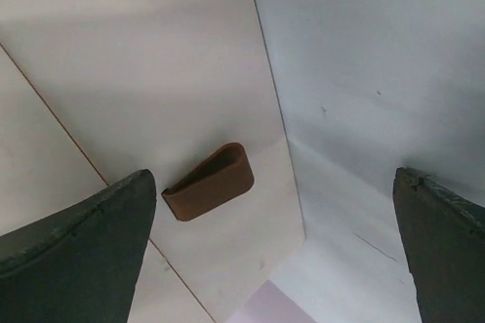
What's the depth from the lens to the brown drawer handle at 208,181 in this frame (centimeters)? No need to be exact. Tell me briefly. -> Roughly 16 cm.
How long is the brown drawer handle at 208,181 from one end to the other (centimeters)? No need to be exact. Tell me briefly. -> around 4 cm
